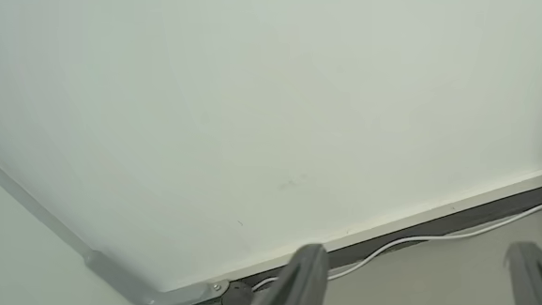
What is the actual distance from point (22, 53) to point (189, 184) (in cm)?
26.5

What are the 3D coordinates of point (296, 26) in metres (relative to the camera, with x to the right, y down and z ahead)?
(0.035, -0.153, 0.605)

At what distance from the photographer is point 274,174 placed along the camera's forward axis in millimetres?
733

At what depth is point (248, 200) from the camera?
30.47 inches

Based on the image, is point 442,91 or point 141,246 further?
point 141,246

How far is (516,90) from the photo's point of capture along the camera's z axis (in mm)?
568

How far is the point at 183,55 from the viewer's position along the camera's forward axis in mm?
665

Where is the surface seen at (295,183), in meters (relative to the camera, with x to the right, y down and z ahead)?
(0.039, 0.047, 0.734)

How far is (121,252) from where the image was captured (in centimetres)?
89.8

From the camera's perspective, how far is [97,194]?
831 mm

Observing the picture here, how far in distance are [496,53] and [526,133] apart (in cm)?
12.9

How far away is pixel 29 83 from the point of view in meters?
0.74

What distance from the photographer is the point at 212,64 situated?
0.66m

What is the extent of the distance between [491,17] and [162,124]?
469 mm

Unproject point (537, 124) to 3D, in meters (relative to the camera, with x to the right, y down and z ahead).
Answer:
(0.362, -0.046, 0.583)

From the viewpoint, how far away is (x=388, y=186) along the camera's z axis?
0.70 meters

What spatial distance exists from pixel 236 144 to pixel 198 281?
317 mm

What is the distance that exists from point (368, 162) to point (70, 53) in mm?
412

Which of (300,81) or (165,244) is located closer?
(300,81)

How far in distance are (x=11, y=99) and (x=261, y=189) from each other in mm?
356

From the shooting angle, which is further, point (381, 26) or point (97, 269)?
point (97, 269)
